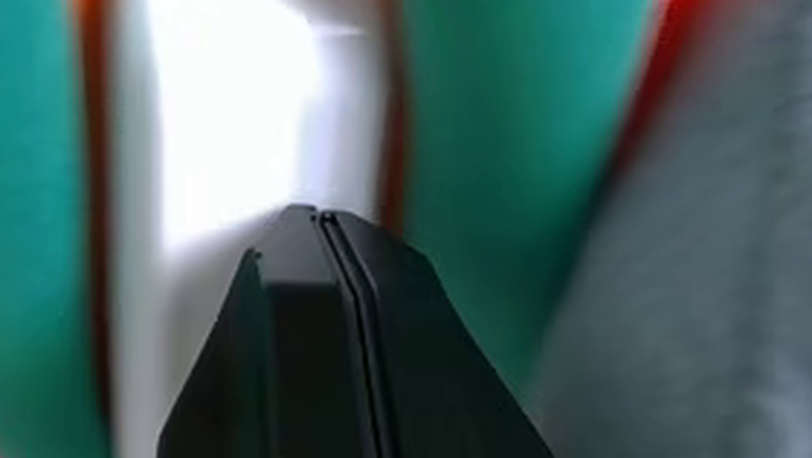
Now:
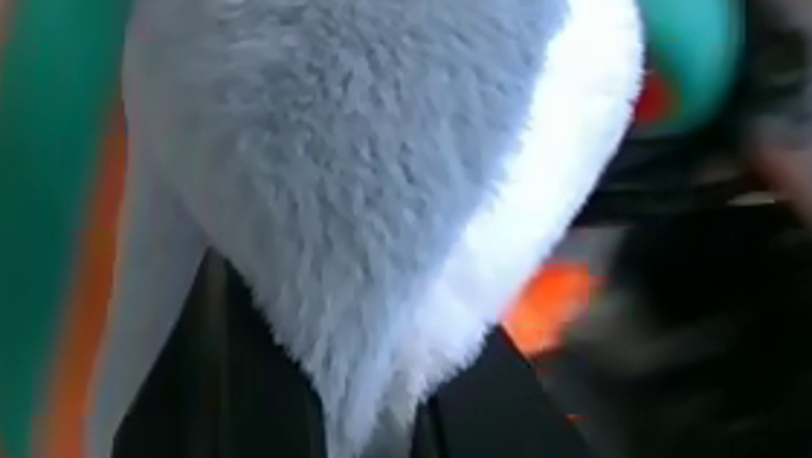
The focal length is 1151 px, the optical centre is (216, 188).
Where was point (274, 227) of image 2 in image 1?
moved
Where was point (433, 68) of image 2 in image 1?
moved
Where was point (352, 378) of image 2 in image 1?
moved
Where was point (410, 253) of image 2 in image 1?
moved
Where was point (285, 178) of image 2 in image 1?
moved
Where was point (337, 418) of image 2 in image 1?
moved
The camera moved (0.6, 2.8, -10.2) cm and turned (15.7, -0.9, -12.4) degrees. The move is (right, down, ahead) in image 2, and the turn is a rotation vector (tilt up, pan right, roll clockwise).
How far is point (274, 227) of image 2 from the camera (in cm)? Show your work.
Match in image 1: it moved, so can't triangulate
Estimated depth: about 10.4 cm
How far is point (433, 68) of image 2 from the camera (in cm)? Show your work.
Match in image 1: it moved, so can't triangulate
Estimated depth: about 10.3 cm
